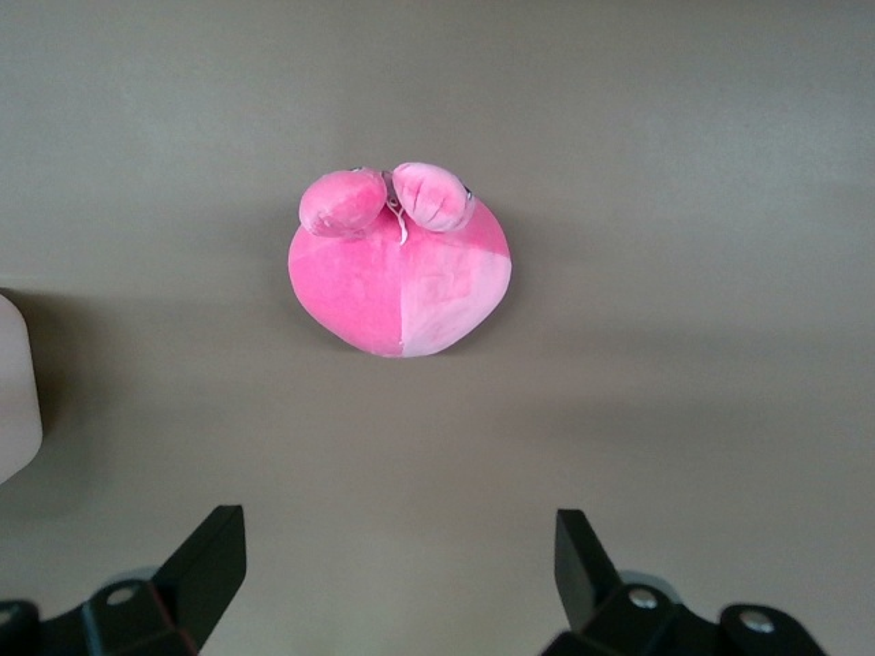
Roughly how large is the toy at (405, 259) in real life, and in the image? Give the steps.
Real size: about 17.8 cm
Endpoints: (290, 272), (508, 249)
Size in pixels = sqrt((508 - 290)^2 + (272 - 249)^2) = 219 px
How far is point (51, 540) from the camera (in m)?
0.58
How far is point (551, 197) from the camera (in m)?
0.50
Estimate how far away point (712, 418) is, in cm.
55.4
